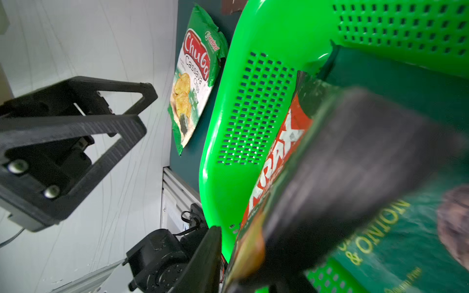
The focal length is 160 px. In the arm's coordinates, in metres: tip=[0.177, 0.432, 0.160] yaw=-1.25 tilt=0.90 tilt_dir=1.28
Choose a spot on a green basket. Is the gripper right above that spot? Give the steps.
Green basket: pixel (417, 33)
Spot straight below the gripper: (318, 194)
Error right in the image ≈ 0.072 m
Error up in the image ≈ 0.128 m
Image right, in the arm's axes = (cos(yaw), sin(yaw)) = (cos(-1.25), sin(-1.25)) = (0.315, -0.949)
Image up, in the arm's axes = (-sin(yaw), cos(yaw)) = (0.949, 0.315)
Move = error right × image right + error up × image up = 0.072 × (0.315, -0.949) + 0.128 × (0.949, 0.315) = (0.144, -0.028) m
New position = tip + move = (0.177, 0.432) + (0.144, -0.028) = (0.321, 0.404) m
Distance to move = √(0.144² + (-0.028)²) = 0.147 m
Lined up (within 0.02 m)? 0.147 ≥ 0.02, so no
